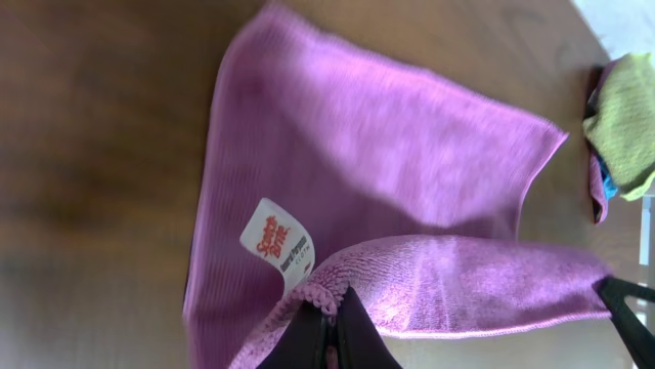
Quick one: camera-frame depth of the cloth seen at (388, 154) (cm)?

21.6 cm

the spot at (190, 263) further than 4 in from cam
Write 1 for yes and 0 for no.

1

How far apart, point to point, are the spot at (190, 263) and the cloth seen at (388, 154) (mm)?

133 mm

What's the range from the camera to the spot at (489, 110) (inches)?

11.3 in

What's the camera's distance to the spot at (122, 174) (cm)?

12.7 cm

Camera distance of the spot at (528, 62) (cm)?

35.4 cm

